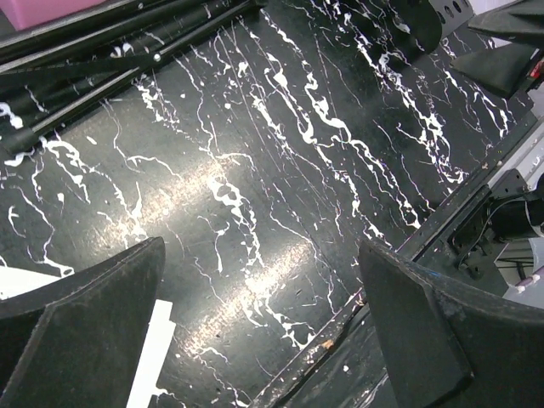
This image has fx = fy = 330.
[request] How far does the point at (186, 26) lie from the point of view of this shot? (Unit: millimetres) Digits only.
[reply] 371
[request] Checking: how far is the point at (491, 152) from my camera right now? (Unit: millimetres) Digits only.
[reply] 517
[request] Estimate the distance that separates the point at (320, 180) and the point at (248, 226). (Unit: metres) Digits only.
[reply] 0.105
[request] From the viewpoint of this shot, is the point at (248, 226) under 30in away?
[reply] yes
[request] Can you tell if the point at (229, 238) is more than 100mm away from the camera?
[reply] yes
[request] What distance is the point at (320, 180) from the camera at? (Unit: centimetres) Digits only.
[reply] 39.2
